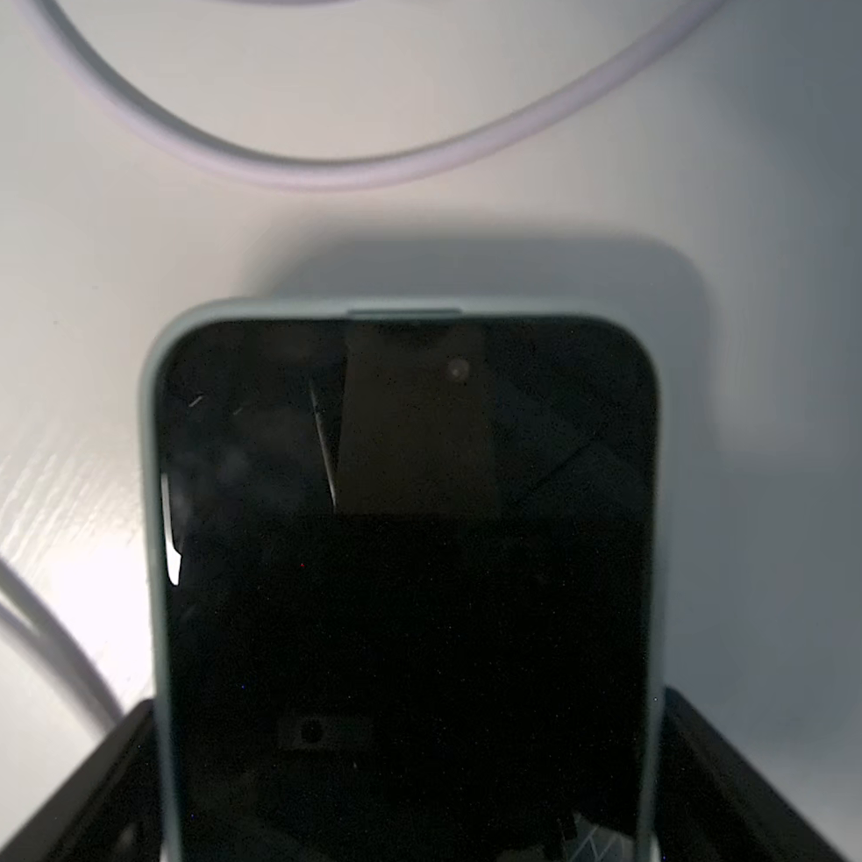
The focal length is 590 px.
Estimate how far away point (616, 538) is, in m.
0.081
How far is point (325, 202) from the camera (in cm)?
10.1
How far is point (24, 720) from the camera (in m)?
0.108
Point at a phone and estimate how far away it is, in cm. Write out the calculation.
Pixel: (403, 463)
Opposite edges: (152, 593), (655, 593)
Apparent span = 655 - 152 = 503 px
Actual span: about 7.0 cm
Distance from the camera = focal length * actual span / apparent span = 590 * 7.0 / 503 = 8.2 cm
